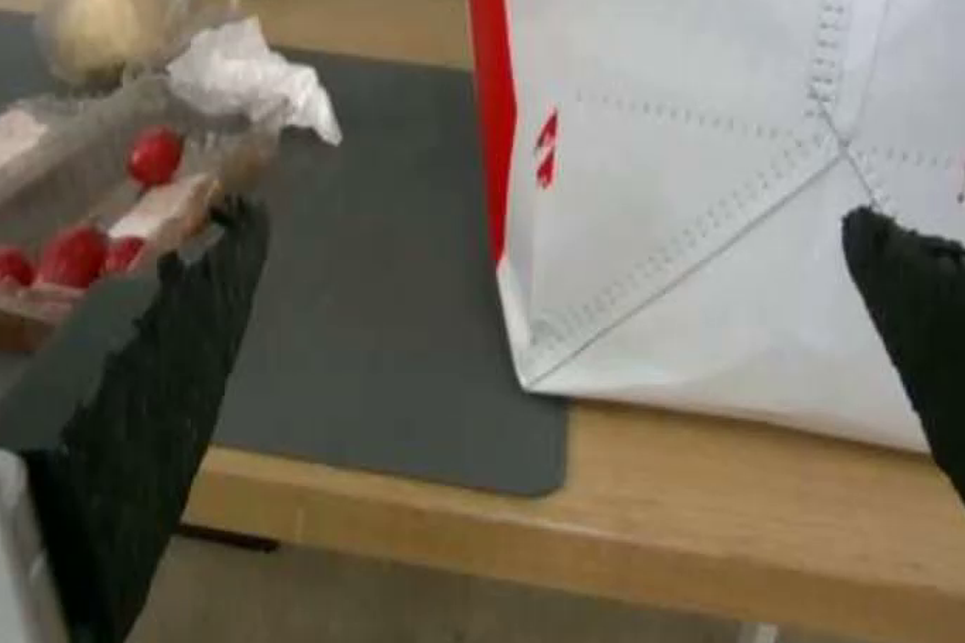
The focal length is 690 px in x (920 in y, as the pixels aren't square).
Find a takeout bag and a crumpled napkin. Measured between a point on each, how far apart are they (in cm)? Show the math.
Takeout bag: at (835, 71), depth ~ 23.4 cm
Crumpled napkin: at (249, 78), depth ~ 47.3 cm
Gap across the image ~ 28.9 cm
Depth gap = 47.3 - 23.4 = 23.9 cm
Distance = sqrt(gap across the image**2 + depth gap**2) = sqrt(28.9**2 + 23.9**2) = 37.5 cm
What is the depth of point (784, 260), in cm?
25.5
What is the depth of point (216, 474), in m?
0.252
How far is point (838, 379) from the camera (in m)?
0.268
